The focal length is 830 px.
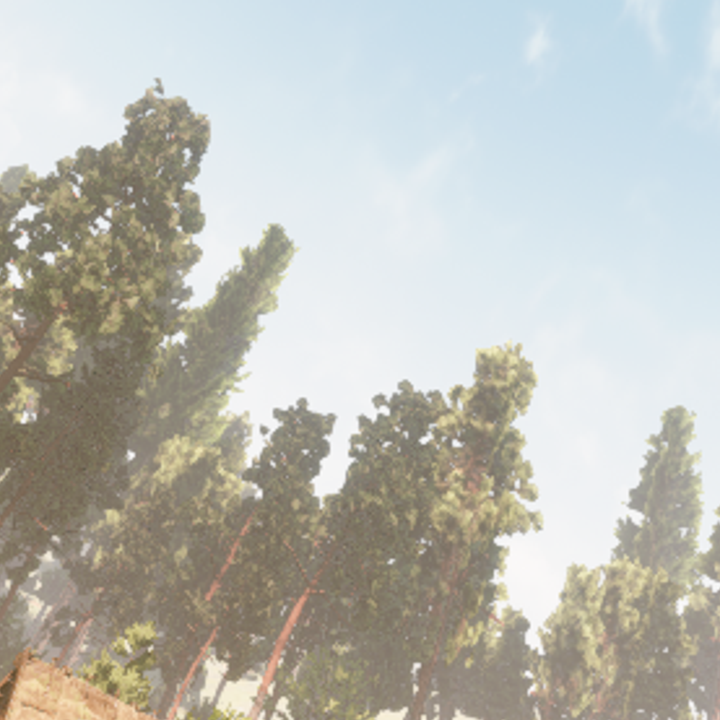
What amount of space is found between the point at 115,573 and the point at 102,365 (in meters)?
19.5

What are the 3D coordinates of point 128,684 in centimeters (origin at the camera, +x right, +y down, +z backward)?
(-1376, 1821, -5279)

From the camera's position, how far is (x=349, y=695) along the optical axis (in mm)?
86918

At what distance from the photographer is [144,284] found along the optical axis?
240 ft

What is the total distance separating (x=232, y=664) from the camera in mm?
80506

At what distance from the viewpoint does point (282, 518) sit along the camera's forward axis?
82585 millimetres

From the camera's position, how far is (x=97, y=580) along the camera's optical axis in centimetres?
8275

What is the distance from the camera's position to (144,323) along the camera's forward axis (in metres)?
74.7

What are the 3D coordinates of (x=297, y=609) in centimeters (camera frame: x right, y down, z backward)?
(-619, 2229, -8408)

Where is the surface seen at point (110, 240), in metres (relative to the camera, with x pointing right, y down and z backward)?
(-22.29, -11.20, -72.31)

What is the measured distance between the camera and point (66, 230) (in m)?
72.9

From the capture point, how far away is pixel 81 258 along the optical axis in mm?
70576

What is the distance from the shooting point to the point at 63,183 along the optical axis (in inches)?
2897
